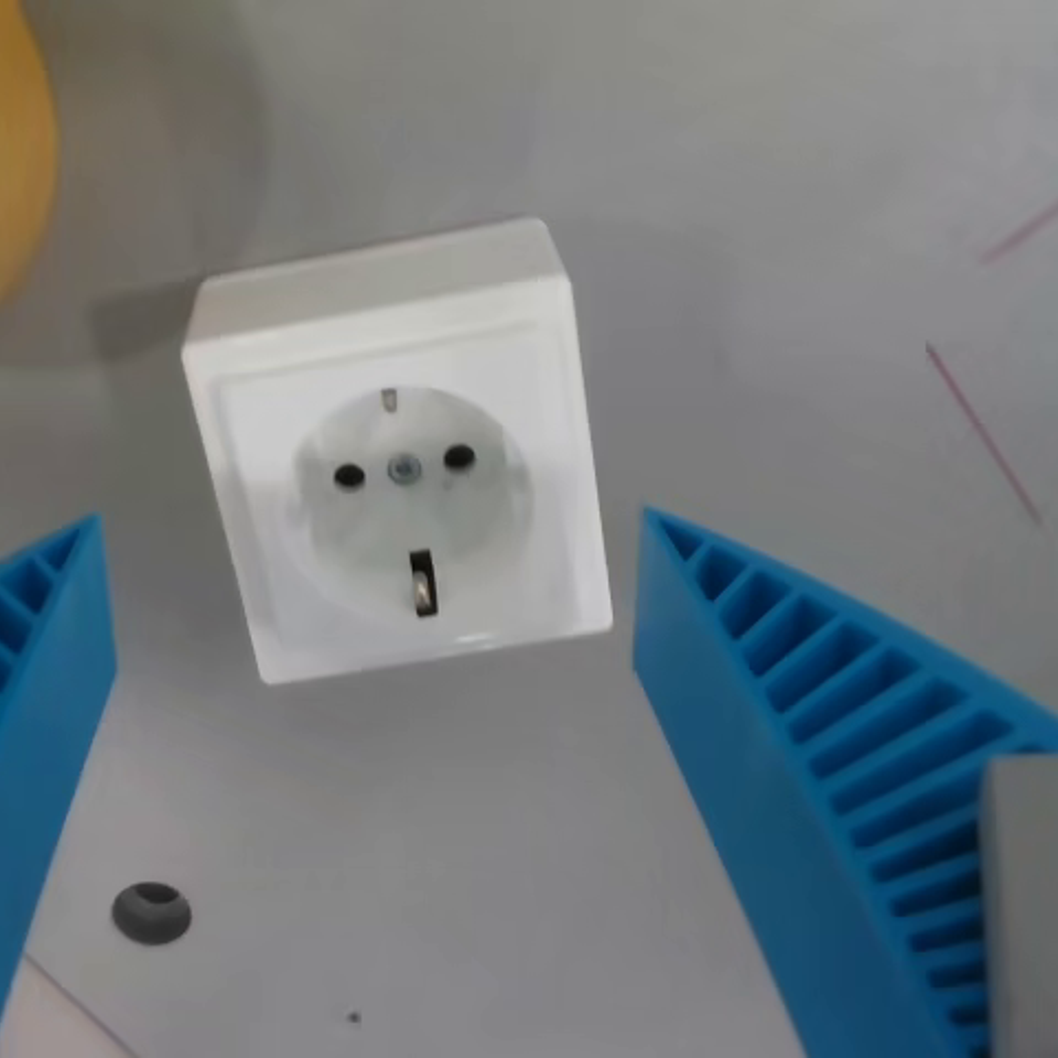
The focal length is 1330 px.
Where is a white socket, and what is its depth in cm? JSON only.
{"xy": [389, 391], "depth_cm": 21.1}
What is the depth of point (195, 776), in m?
0.291
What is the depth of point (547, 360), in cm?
20.4
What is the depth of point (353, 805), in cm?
29.4
